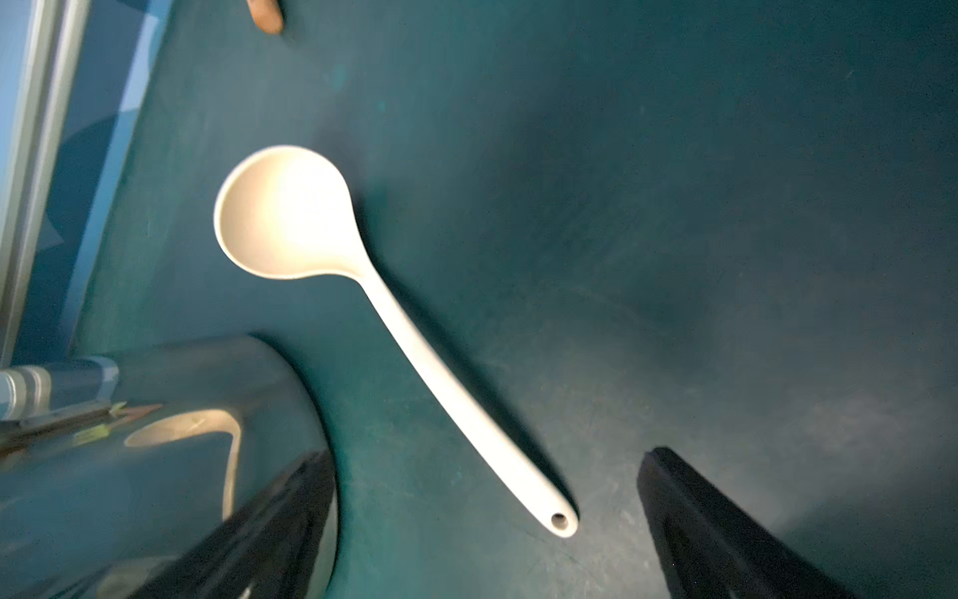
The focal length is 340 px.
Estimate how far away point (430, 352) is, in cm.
20.1
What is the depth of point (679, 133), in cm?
15.3
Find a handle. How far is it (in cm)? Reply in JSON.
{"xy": [534, 489], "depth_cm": 17.0}
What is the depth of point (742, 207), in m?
0.143
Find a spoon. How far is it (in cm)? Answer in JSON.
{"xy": [284, 221], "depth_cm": 22.6}
